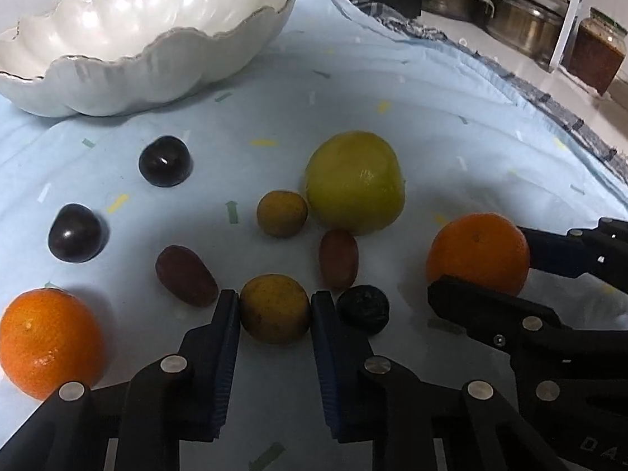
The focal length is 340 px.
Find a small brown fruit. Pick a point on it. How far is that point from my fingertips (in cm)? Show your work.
Where the fingertips would meet: at (274, 302), depth ≈ 13.1 cm
Small brown fruit: at (282, 214), depth ≈ 15.5 cm
Forward = object depth - fingertip depth = 15.5 - 13.1 = 2.4 cm
Right of the fingertips ≈ 0.4 cm
Down from the fingertips ≈ -3.4 cm
Total distance = √(forward² + right² + down²) = √(2.4² + 0.4² + (-3.4)²) = 4.2 cm
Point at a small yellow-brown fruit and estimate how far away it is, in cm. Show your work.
Pixel: (275, 312)
Edges: (272, 274), (278, 345)
Apparent size = √((278 - 272)² + (345 - 274)²) = 71 px
True size ≈ 2.6 cm
Depth = focal length · true size / apparent size = 340 · 2.6 / 71 = 12.5 cm
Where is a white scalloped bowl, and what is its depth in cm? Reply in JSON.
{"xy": [143, 80], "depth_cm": 18.6}
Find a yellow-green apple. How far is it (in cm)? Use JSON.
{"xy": [355, 183], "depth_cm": 14.0}
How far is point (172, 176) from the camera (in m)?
0.178
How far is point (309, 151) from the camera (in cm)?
20.6
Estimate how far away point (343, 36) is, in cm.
34.7
